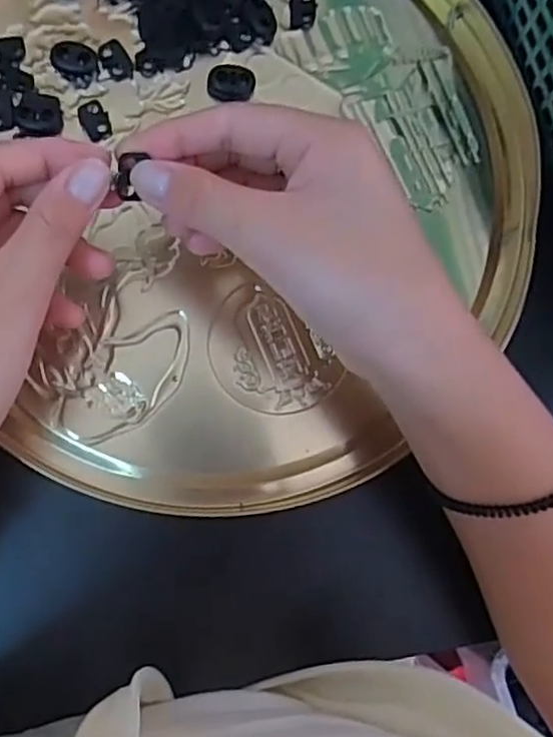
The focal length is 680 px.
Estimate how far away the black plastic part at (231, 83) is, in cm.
32.1
